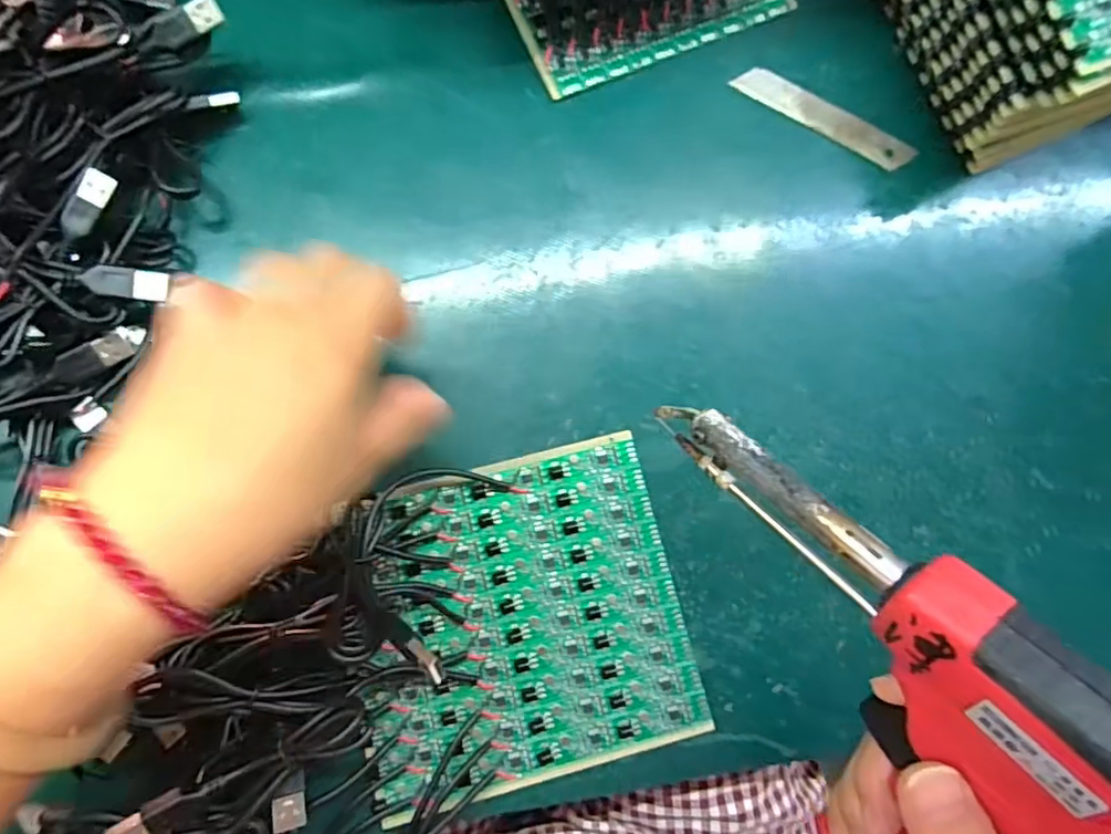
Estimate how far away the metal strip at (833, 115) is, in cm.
33.3
